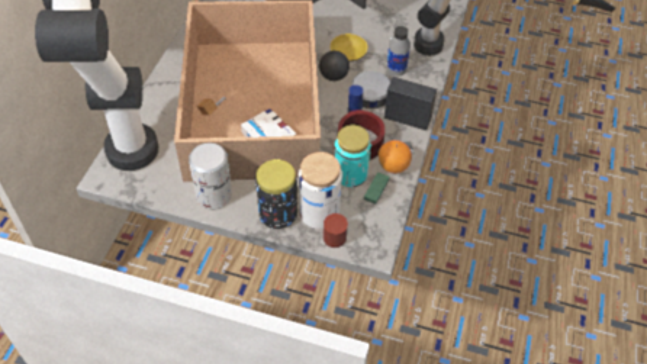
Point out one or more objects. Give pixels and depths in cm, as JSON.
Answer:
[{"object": "jar", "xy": [319, 189], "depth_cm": 129.7}, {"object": "cylinder", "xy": [335, 229], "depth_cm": 134.1}, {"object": "bottle", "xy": [398, 52], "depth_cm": 157.1}, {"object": "box", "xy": [409, 103], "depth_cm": 149.2}]

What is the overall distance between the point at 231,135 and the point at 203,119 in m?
0.072

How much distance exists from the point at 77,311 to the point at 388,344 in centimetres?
93.9

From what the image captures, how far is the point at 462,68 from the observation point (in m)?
2.494

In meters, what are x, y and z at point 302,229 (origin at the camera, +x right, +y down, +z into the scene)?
(-0.038, 0.086, 1.397)

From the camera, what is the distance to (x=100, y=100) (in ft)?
4.335

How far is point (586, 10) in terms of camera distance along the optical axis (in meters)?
2.678

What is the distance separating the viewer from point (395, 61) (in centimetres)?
159.3

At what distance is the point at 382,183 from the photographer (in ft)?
4.737

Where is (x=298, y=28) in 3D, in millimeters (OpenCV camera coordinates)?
(-56, -338, 1645)

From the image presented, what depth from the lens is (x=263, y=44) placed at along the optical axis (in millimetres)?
1677

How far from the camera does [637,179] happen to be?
223.3 cm

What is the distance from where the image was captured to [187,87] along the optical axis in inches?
58.71

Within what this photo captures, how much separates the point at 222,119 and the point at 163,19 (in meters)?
0.594
